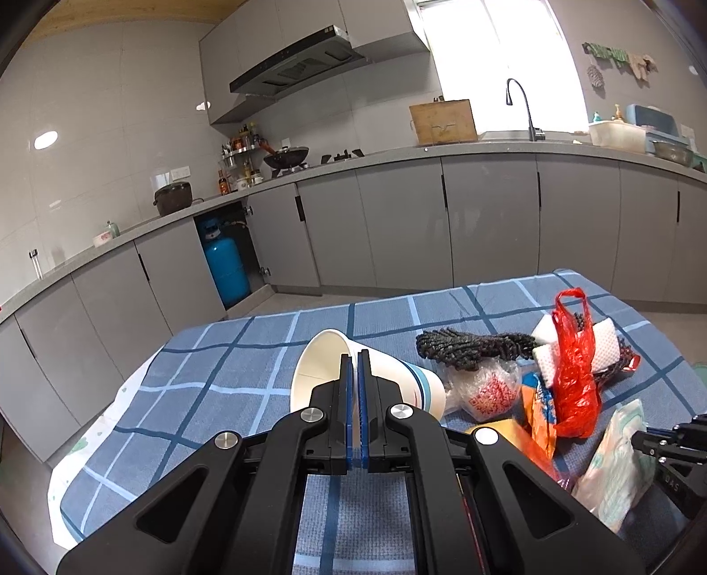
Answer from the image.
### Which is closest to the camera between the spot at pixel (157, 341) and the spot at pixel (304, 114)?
The spot at pixel (157, 341)

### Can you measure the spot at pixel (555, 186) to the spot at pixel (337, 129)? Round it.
1.5 m

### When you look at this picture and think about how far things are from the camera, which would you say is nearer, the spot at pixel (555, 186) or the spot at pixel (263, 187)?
The spot at pixel (555, 186)

